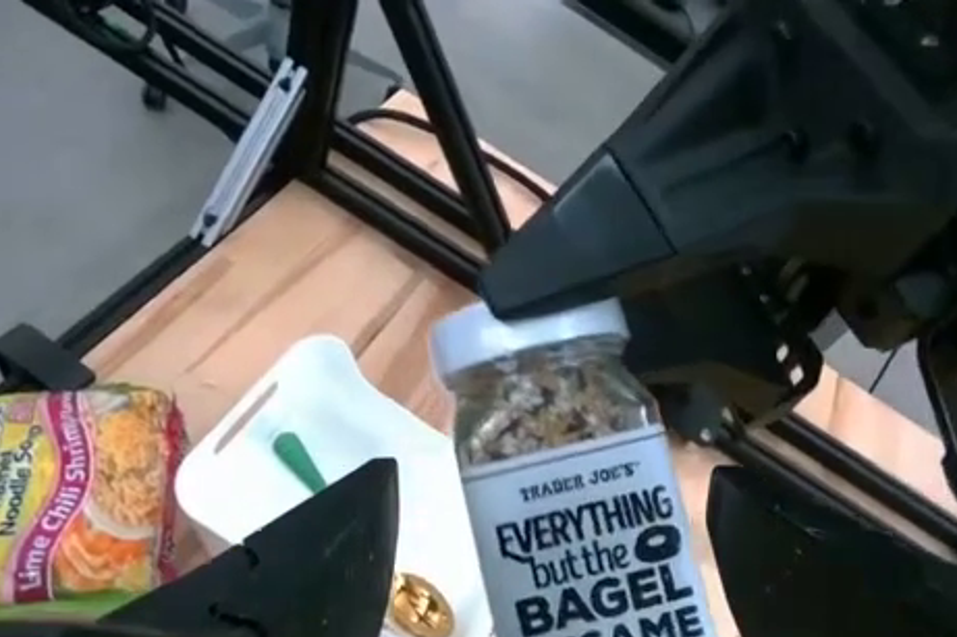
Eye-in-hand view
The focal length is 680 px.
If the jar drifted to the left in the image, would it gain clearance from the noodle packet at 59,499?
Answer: No
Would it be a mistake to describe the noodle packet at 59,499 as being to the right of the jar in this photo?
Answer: Yes
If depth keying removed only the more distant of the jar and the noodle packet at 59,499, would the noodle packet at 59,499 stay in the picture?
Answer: No
